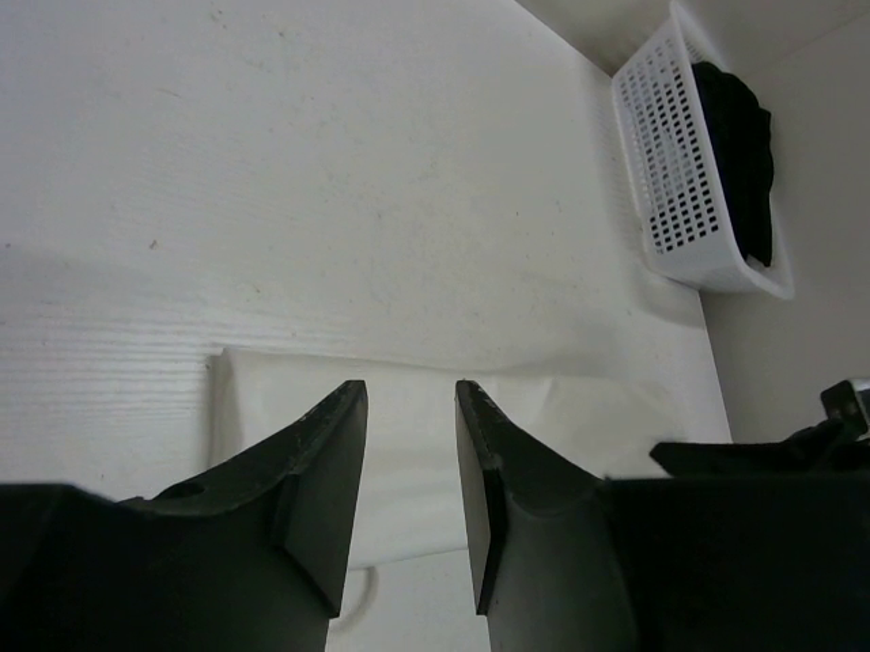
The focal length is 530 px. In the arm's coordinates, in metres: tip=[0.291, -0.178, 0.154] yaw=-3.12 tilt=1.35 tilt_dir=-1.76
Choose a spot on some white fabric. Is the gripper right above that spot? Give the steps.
White fabric: at (600, 421)
Spot straight below the gripper: (211, 452)
Error right in the image ≈ 0.338 m
Error up in the image ≈ 0.061 m
Image right, in the arm's axes = (cos(yaw), sin(yaw)) = (cos(-3.12), sin(-3.12)) = (-1.000, -0.022)
Image up, in the arm's axes = (-sin(yaw), cos(yaw)) = (0.022, -1.000)
Move = error right * image right + error up * image up = 0.338 * (-1.000, -0.022) + 0.061 * (0.022, -1.000) = (-0.337, -0.068) m
Target = tip + move = (0.291, -0.178) + (-0.337, -0.068) = (-0.046, -0.246) m
Distance to move = sqrt((-0.337)^2 + (-0.068)^2) = 0.344 m
Lined up (within 0.02 m)? 0.344 >= 0.02, so no
